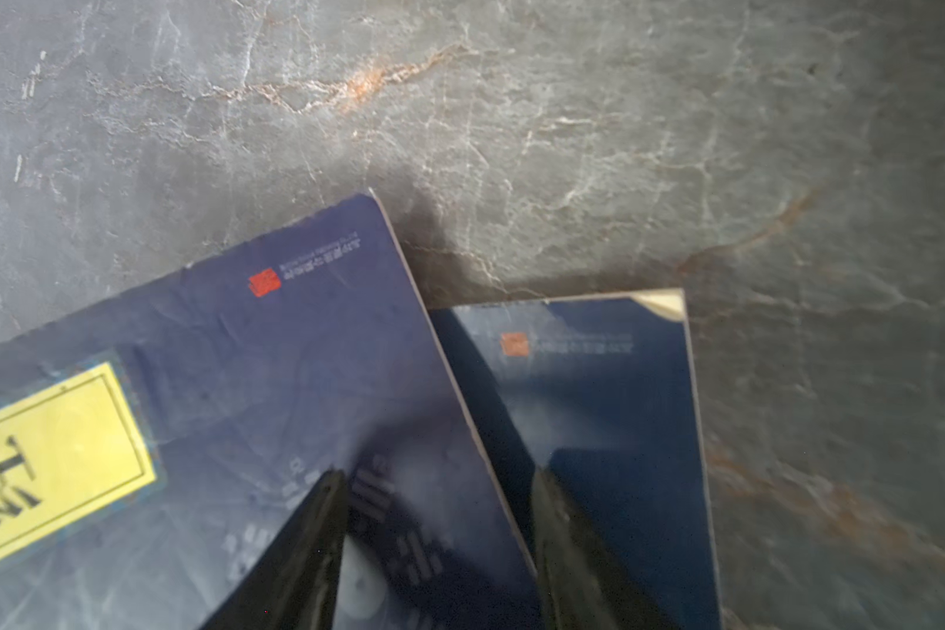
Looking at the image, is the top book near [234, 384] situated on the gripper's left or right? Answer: left
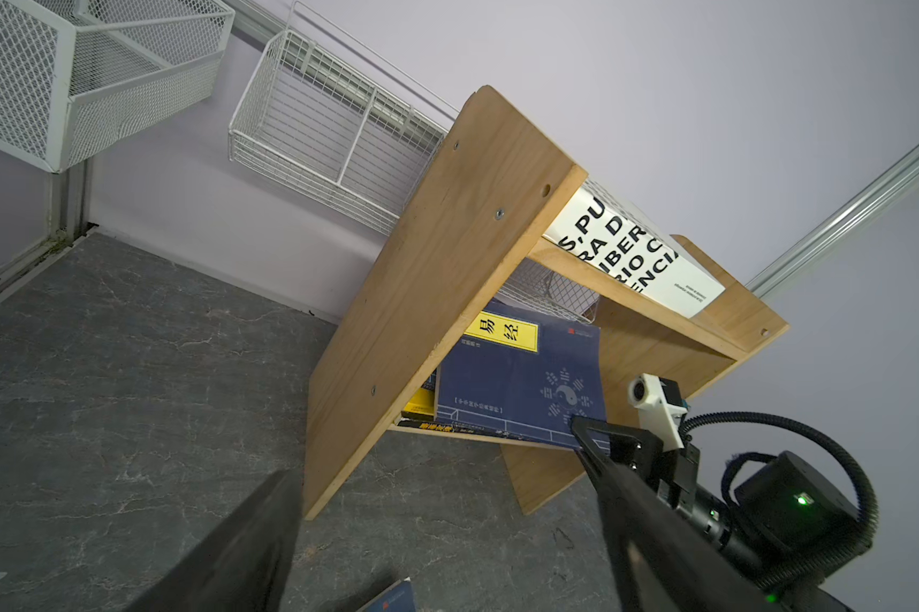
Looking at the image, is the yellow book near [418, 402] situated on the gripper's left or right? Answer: left
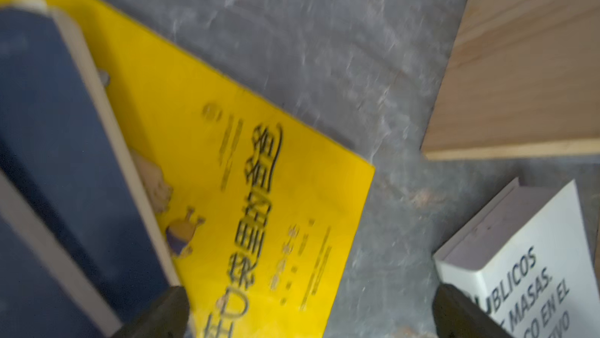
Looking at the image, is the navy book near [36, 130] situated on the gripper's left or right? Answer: left
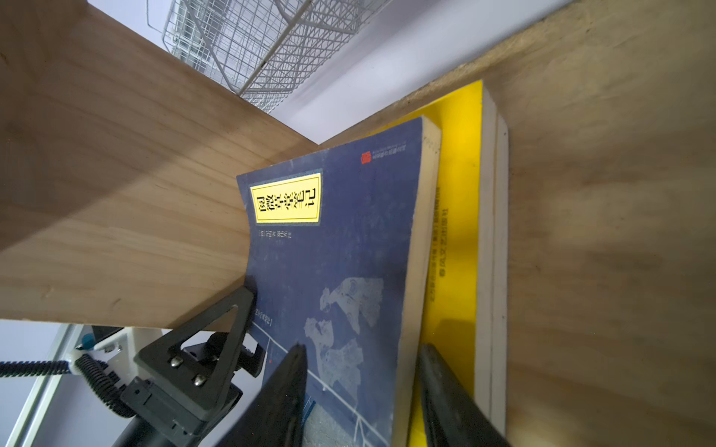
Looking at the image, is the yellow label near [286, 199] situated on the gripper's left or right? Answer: left
